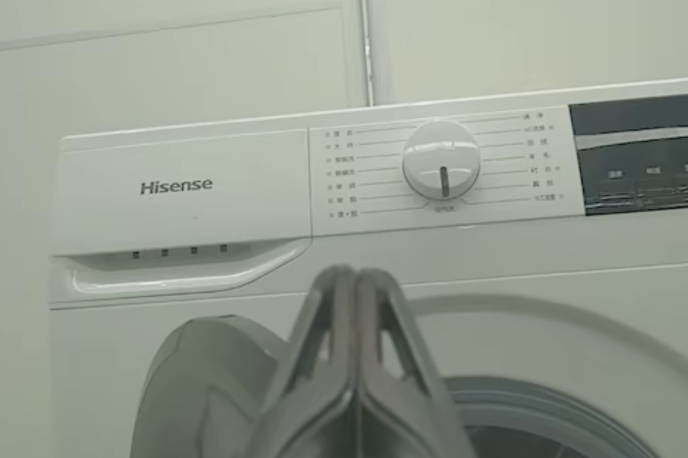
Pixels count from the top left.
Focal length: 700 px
Could you tell me the width of the white control dial @ (441, 162)? Answer in centimetres. Just the number.
4.5

How much distance separates the camera from the white control dial @ (441, 162)? Answer in centimetres. Just the number.
38.0

